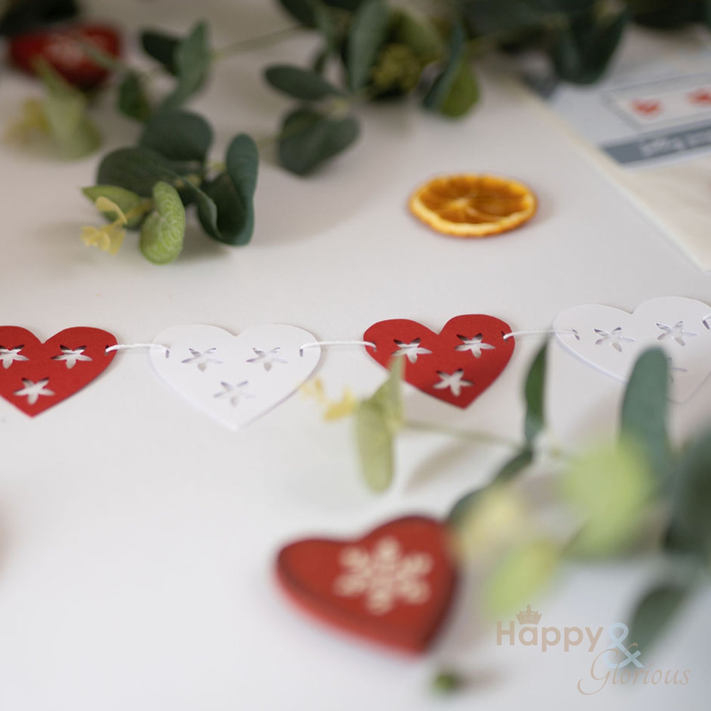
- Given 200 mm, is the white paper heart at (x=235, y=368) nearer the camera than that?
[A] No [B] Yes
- A
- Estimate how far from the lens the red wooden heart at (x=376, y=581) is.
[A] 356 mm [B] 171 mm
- A
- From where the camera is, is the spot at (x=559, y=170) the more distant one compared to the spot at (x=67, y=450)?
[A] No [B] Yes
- B
